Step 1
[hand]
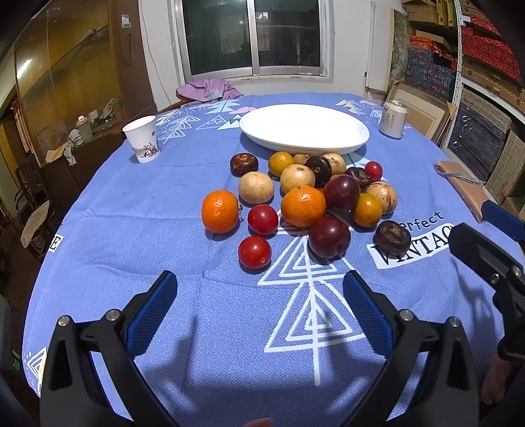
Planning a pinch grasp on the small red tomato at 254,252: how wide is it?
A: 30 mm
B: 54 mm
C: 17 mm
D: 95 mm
A

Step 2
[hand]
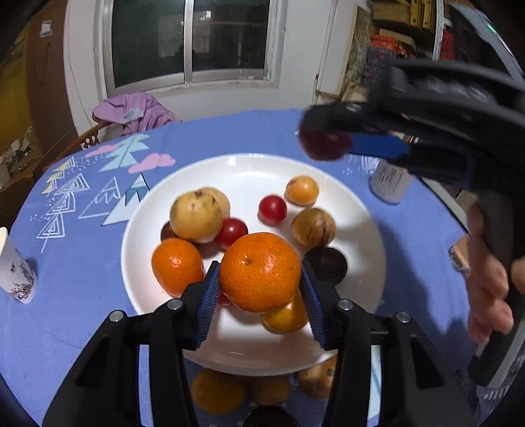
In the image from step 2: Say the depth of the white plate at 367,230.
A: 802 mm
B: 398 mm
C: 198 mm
C

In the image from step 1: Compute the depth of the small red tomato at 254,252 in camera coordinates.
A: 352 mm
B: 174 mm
B

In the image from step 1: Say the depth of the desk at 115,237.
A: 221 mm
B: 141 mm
A

